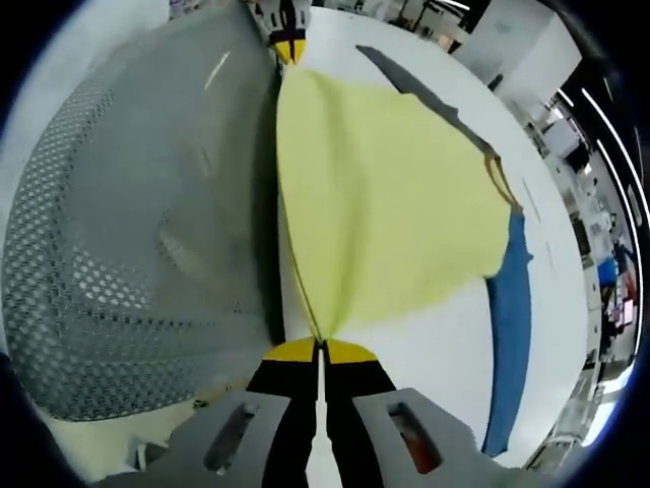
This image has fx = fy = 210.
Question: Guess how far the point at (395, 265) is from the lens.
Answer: 181 mm.

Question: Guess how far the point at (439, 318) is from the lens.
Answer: 173 mm.

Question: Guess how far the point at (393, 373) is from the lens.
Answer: 149 mm.

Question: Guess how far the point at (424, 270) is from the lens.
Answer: 181 mm.

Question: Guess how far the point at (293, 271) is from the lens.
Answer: 164 mm.

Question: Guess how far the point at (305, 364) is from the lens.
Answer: 82 mm.

